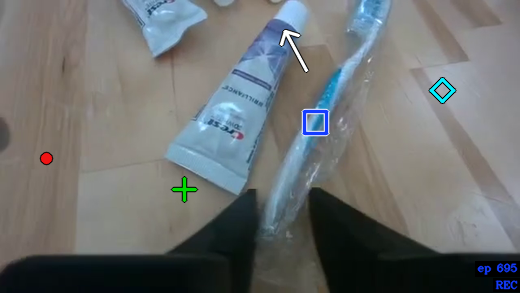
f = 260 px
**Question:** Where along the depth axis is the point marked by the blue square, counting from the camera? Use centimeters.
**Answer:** That's 12 cm.

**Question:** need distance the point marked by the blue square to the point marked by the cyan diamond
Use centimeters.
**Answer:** Somewhere around 9 cm.

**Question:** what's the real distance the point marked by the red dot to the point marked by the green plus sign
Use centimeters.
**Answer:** Around 6 cm.

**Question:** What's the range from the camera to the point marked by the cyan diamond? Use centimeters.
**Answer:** The depth is 15 cm.

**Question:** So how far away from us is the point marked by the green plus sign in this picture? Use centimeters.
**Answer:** About 12 cm.

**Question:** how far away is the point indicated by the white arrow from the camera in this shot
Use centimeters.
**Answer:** About 13 cm.

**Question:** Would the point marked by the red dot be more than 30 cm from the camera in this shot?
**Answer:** no

